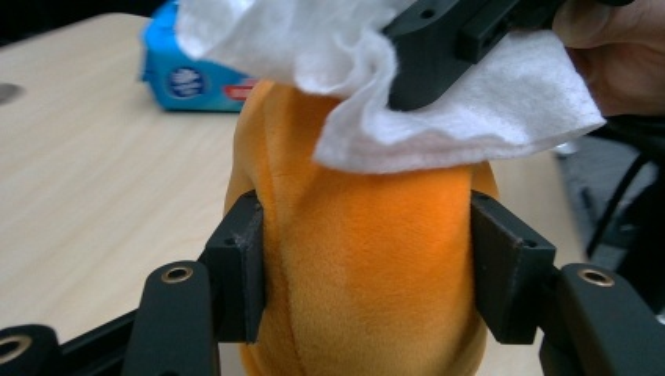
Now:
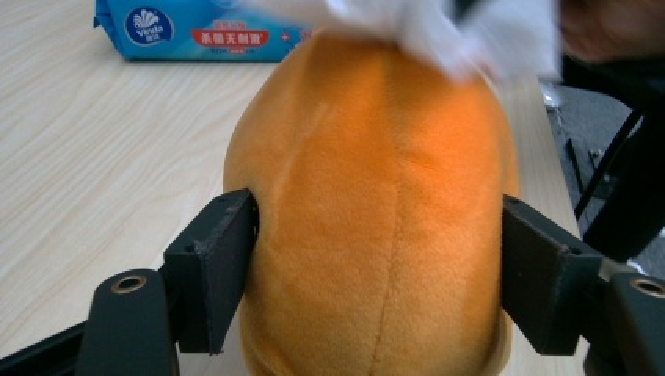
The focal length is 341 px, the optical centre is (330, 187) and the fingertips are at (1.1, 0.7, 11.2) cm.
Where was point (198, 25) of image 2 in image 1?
[229, 82]
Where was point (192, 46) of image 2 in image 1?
[223, 99]
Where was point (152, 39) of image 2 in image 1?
[189, 94]
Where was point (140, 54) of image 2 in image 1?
[177, 105]
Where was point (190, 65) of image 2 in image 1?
[220, 115]
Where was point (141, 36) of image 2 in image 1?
[179, 91]
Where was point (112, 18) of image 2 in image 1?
[154, 75]
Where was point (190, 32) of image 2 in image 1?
[222, 87]
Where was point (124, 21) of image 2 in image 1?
[165, 77]
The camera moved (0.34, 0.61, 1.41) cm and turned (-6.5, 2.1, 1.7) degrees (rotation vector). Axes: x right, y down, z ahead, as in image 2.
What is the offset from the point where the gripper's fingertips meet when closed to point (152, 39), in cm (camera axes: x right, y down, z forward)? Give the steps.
In image 1: (189, 94)
Lens distortion: small
With the camera's turn undone = (189, 94) rotated by (6.5, -2.1, -1.7) degrees = (165, 54)
Disparity in y = 54 - 39 = 15 px
Pixels from centre = 54 - 187 = -133 px
Depth = (focal length * move down - pixels from centre * move ahead) / disparity = (341 * 0.61 - (-133) * 1.41) / 15 = (208.01 - (-187.53)) / 15 = 395.54 / 15 = 26.4 cm
Right of the camera ≈ -13.9 cm
Down from the camera ≈ -11.6 cm
Offset = (right, down, depth) - fingertips = (-13.9, -11.6, 26.4) - (1.1, 0.7, 11.2) = (-15.0, -12.3, 15.2) cm
Between the fingers? no
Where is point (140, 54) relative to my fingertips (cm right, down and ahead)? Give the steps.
In image 1: (177, 105)
Lens distortion: small, but the shift is too small to rely on once the turn is undone
Estimated depth ≈ 27.6 cm
Right of the camera ≈ -15.6 cm
Down from the camera ≈ -10.9 cm
Offset = (right, down, depth) - fingertips = (-15.6, -10.9, 27.6) - (1.1, 0.7, 11.2) = (-16.7, -11.6, 16.4) cm
Between the fingers? no
